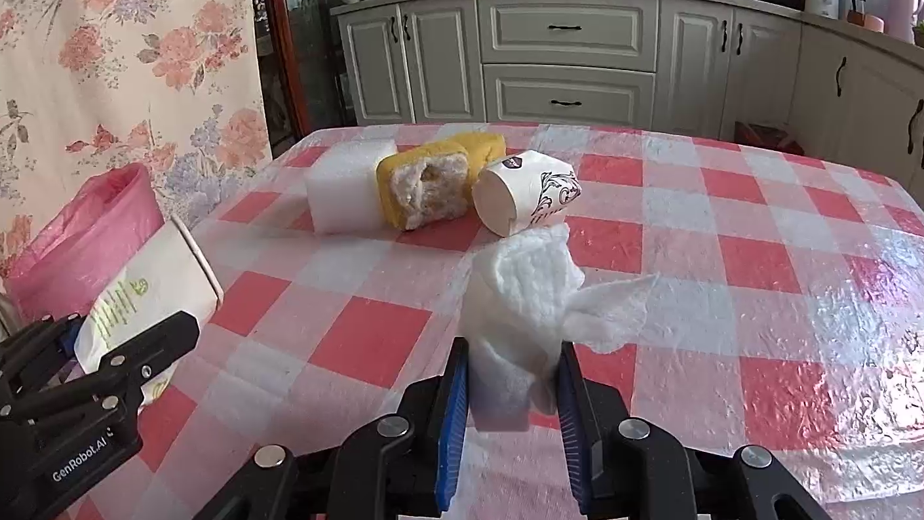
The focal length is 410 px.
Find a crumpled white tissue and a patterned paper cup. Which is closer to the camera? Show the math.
Crumpled white tissue: at (527, 312), depth ≈ 11.2 cm
Patterned paper cup: at (527, 200), depth ≈ 24.7 cm
Depths: 11.2 < 24.7
Closer: crumpled white tissue
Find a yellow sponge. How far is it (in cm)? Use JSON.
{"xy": [436, 187], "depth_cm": 28.0}
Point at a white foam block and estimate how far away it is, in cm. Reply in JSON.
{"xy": [344, 194], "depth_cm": 27.8}
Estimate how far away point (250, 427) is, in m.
0.167
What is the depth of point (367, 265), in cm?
26.6
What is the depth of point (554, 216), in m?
0.297
